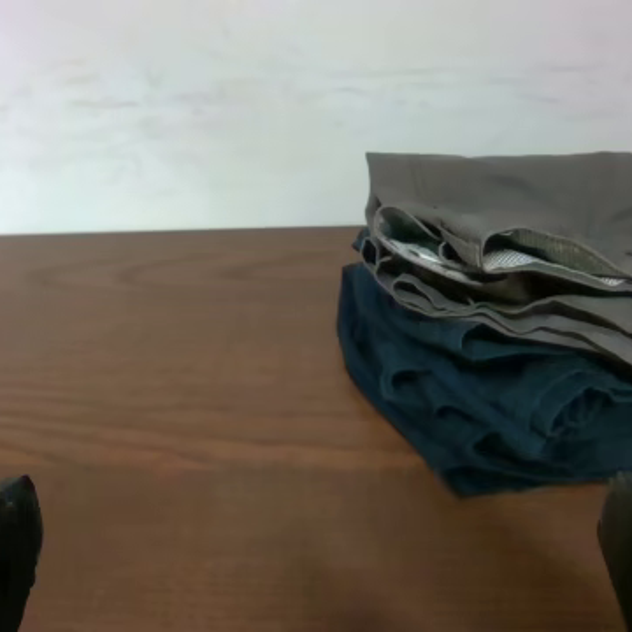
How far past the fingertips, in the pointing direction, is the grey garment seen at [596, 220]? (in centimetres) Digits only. 31.9
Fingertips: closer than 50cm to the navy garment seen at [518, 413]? Yes.
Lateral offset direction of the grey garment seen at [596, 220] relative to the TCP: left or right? right
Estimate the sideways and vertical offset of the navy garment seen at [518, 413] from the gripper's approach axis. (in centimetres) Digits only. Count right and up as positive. 10.4, -9.8
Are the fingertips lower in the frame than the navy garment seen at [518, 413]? Yes.
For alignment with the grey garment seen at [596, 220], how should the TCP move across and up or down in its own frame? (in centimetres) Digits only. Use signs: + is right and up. 19.4, -3.5
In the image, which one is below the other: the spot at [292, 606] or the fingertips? The spot at [292, 606].
